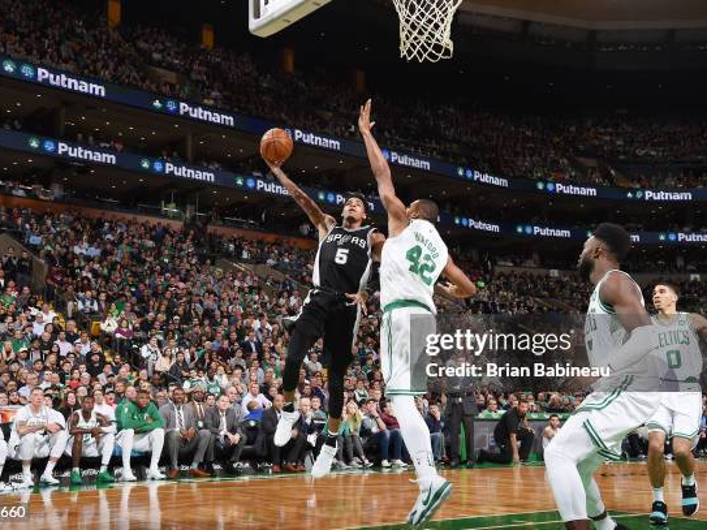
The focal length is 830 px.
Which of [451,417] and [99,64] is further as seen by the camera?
[99,64]

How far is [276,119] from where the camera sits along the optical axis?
32.4 metres

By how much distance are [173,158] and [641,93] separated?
90.2 feet

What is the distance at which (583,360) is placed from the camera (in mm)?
26904

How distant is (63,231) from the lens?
22704 mm

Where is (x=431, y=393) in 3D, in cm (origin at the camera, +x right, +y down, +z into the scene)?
(177, 292, 1889)

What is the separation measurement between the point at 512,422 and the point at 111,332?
27.9 ft

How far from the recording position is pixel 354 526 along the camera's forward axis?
6.19 metres

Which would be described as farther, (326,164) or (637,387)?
(326,164)

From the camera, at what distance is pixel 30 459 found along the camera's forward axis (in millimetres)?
10925

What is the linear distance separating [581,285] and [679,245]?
6477 mm

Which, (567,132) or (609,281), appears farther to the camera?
(567,132)

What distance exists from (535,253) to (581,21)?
12.0 meters

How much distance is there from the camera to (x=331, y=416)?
7.47m

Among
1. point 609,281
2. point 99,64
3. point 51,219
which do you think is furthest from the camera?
point 99,64

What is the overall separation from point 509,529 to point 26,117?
1082 inches

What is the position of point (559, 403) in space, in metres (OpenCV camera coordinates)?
(4.68, 3.14, 19.04)

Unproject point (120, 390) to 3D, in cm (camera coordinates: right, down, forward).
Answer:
(-357, 192, 1270)

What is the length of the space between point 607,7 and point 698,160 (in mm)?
10170

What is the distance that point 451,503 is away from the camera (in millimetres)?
8112

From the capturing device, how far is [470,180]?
3770 centimetres

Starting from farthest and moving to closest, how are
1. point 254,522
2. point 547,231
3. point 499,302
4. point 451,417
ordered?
point 547,231, point 499,302, point 451,417, point 254,522

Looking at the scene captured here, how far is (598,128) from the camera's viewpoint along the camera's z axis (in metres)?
46.9
